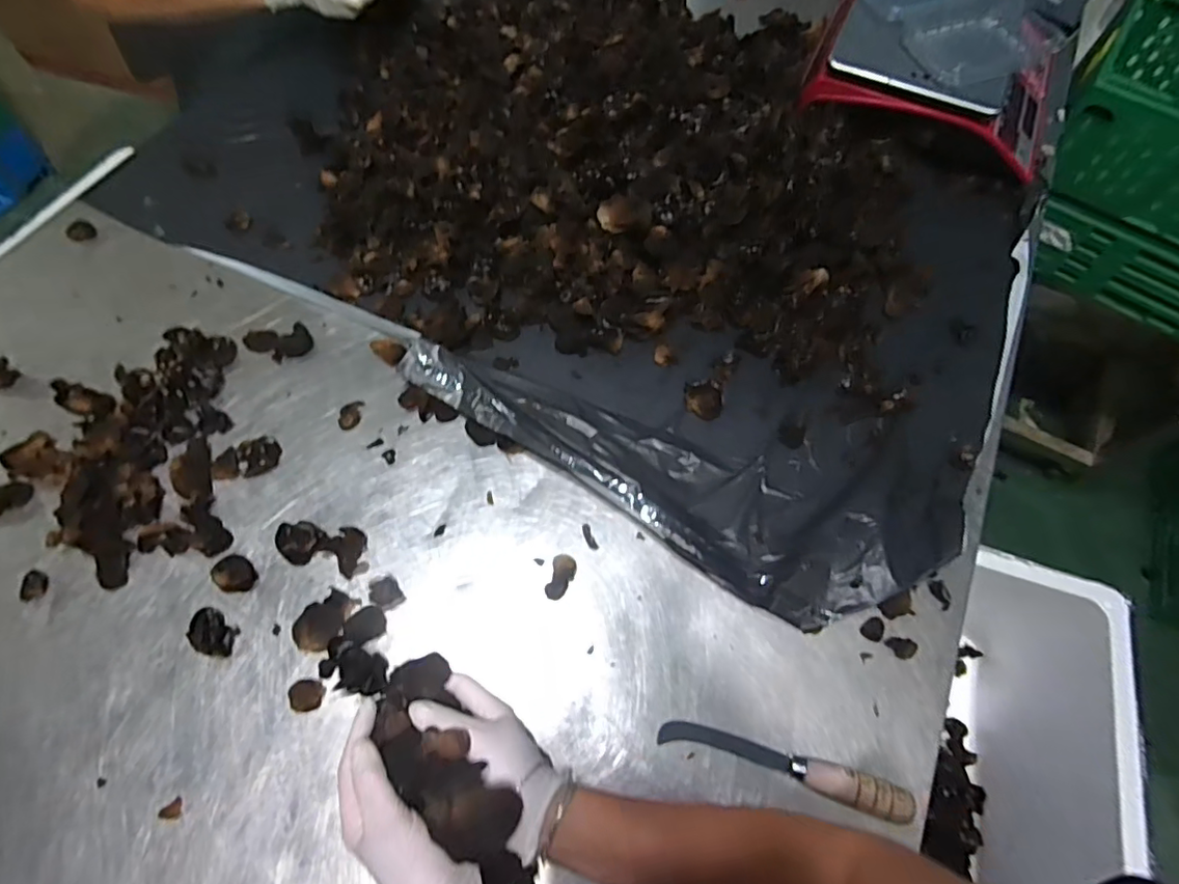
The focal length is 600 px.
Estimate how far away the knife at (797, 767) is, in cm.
48.7
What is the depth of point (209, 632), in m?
0.52
